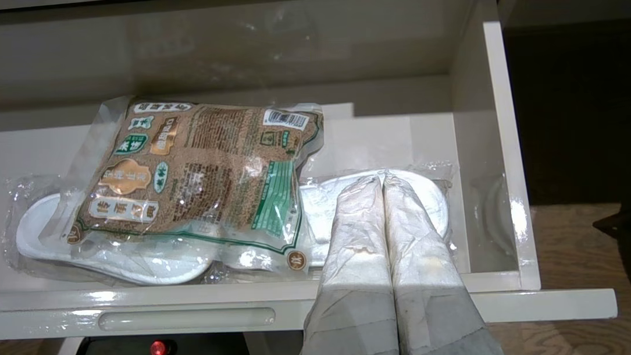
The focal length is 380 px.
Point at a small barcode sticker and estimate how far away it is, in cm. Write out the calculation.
Position in the image: (275, 118)
Opposite edges: (264, 116), (307, 122)
Apparent size = sqrt((307 - 264)**2 + (122 - 116)**2) = 43 px
Real size ~ 5.5 cm
Distance from the camera = focal length * real size / apparent size = 380 * 5.5 / 43 = 48.6 cm
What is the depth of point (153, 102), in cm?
50.6
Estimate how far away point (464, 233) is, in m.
0.465
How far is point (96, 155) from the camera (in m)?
0.465
